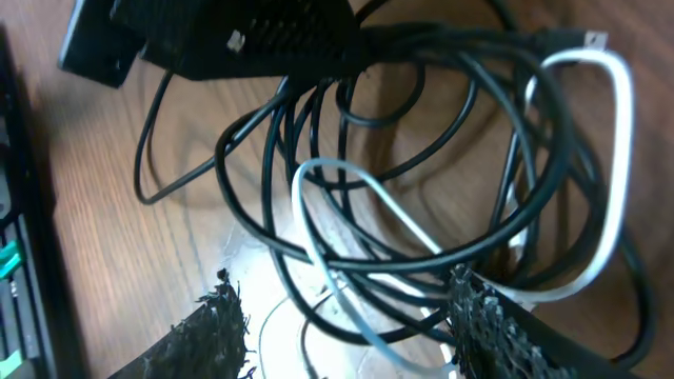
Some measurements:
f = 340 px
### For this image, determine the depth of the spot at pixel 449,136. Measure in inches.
7.5 in.

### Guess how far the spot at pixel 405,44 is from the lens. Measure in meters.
0.147 m.

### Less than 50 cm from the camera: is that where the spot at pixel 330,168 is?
Yes.

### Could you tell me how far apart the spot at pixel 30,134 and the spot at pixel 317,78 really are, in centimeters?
38.0 cm.

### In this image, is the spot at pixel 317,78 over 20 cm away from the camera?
No.

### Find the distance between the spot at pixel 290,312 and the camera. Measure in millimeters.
209 mm.

